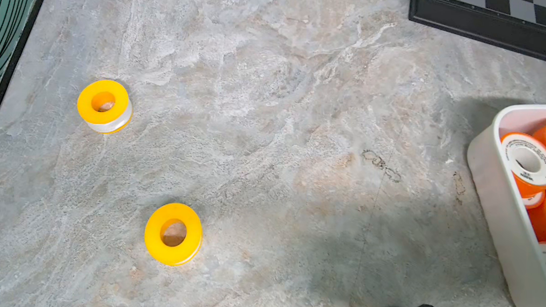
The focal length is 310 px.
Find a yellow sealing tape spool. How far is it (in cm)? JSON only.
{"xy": [175, 212], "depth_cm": 33.7}
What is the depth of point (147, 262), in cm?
33.7
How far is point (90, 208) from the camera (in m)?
0.356
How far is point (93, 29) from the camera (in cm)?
45.6
